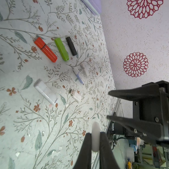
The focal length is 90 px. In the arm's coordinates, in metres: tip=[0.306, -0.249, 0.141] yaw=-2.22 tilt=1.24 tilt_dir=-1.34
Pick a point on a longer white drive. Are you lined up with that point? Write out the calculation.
Longer white drive: pixel (45, 91)
Where the gripper would land if lowered vertically: (26, 130)
Offset right in the picture ≈ 0.015 m
Offset up in the picture ≈ 0.066 m
Picture right, in the arm's axes = (cos(yaw), sin(yaw)) = (cos(-2.22), sin(-2.22)) = (-0.605, -0.797)
Picture up, in the arm's axes = (-sin(yaw), cos(yaw)) = (0.797, -0.605)
Move = offset right * picture right + offset up * picture up = 0.015 * (-0.605, -0.797) + 0.066 * (0.797, -0.605) = (0.044, -0.052) m
New position = tip + move = (0.306, -0.249) + (0.044, -0.052) = (0.350, -0.301) m
Distance to move = sqrt(0.044^2 + (-0.052)^2) = 0.068 m
Lined up (within 0.02 m)? 0.068 >= 0.02, so no
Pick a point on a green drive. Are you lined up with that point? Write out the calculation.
Green drive: pixel (62, 49)
Where the gripper would land if lowered vertically: (26, 130)
Offset right in the picture ≈ 0.038 m
Offset up in the picture ≈ 0.176 m
Picture right, in the arm's axes = (cos(yaw), sin(yaw)) = (cos(-2.22), sin(-2.22)) = (-0.605, -0.797)
Picture up, in the arm's axes = (-sin(yaw), cos(yaw)) = (0.797, -0.605)
Move = offset right * picture right + offset up * picture up = 0.038 * (-0.605, -0.797) + 0.176 * (0.797, -0.605) = (0.117, -0.137) m
New position = tip + move = (0.306, -0.249) + (0.117, -0.137) = (0.423, -0.386) m
Distance to move = sqrt(0.117^2 + (-0.137)^2) = 0.180 m
Lined up (within 0.02 m)? 0.180 >= 0.02, so no
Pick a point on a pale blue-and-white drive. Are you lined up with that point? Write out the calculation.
Pale blue-and-white drive: pixel (78, 75)
Where the gripper would land if lowered vertically: (26, 130)
Offset right in the picture ≈ 0.110 m
Offset up in the picture ≈ 0.136 m
Picture right, in the arm's axes = (cos(yaw), sin(yaw)) = (cos(-2.22), sin(-2.22)) = (-0.605, -0.797)
Picture up, in the arm's axes = (-sin(yaw), cos(yaw)) = (0.797, -0.605)
Move = offset right * picture right + offset up * picture up = 0.110 * (-0.605, -0.797) + 0.136 * (0.797, -0.605) = (0.042, -0.170) m
New position = tip + move = (0.306, -0.249) + (0.042, -0.170) = (0.348, -0.419) m
Distance to move = sqrt(0.042^2 + (-0.170)^2) = 0.175 m
Lined up (within 0.02 m)? 0.175 >= 0.02, so no
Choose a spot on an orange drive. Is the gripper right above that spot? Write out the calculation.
Orange drive: pixel (45, 49)
Where the gripper would land if lowered vertically: (26, 130)
Offset right in the picture ≈ -0.001 m
Offset up in the picture ≈ 0.149 m
Picture right, in the arm's axes = (cos(yaw), sin(yaw)) = (cos(-2.22), sin(-2.22)) = (-0.605, -0.797)
Picture up, in the arm's axes = (-sin(yaw), cos(yaw)) = (0.797, -0.605)
Move = offset right * picture right + offset up * picture up = -0.001 * (-0.605, -0.797) + 0.149 * (0.797, -0.605) = (0.119, -0.089) m
New position = tip + move = (0.306, -0.249) + (0.119, -0.089) = (0.425, -0.338) m
Distance to move = sqrt(0.119^2 + (-0.089)^2) = 0.149 m
Lined up (within 0.02 m)? 0.149 >= 0.02, so no
